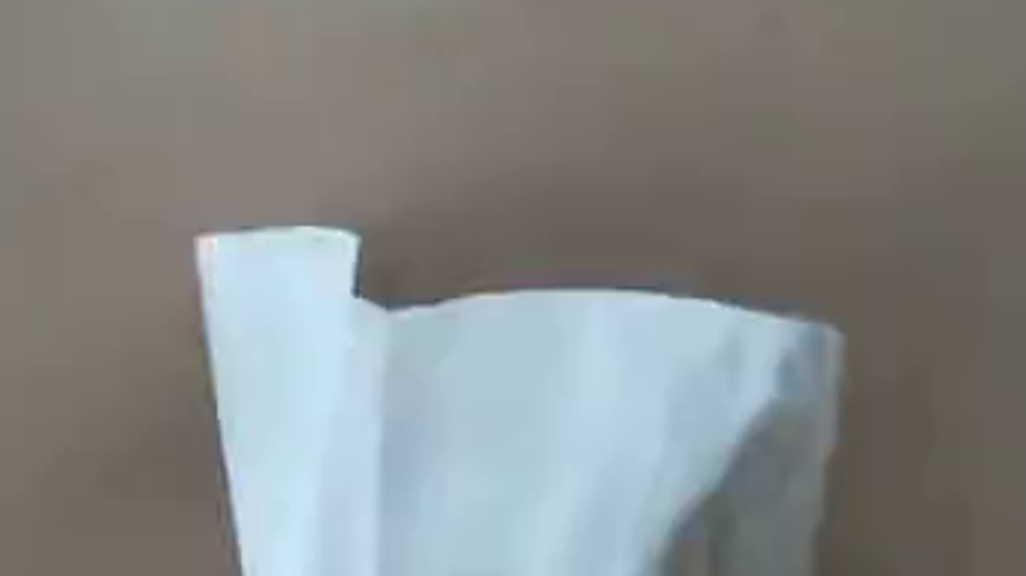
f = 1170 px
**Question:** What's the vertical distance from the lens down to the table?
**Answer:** approximately 21.0 centimetres

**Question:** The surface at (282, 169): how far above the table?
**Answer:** approximately 0.0 centimetres

